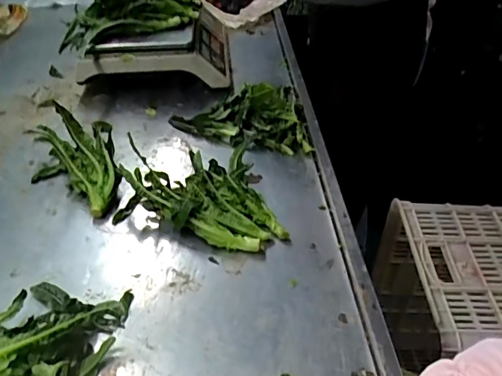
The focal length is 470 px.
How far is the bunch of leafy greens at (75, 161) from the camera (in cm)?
73.3
